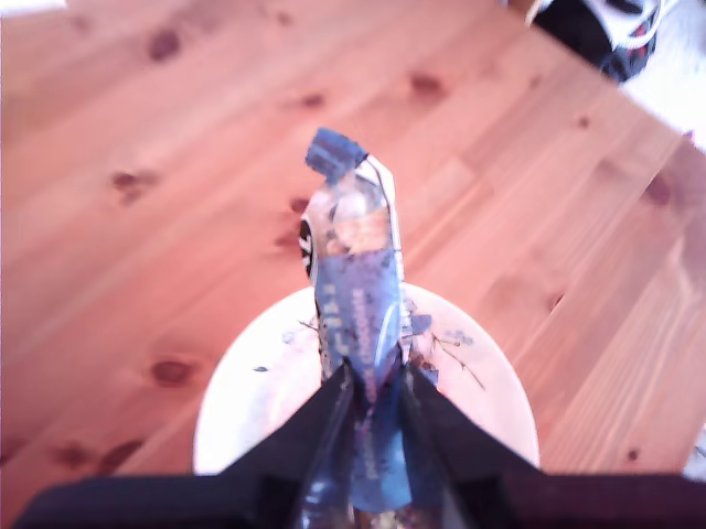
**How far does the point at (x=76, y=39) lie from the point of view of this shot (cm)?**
42.0 centimetres.

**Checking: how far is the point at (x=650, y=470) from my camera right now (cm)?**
33.8 centimetres.

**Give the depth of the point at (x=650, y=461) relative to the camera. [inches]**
13.4 inches.

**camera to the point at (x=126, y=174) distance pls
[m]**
0.373 metres.

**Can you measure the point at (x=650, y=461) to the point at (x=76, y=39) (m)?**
0.549 metres.

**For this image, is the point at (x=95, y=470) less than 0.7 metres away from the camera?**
Yes.

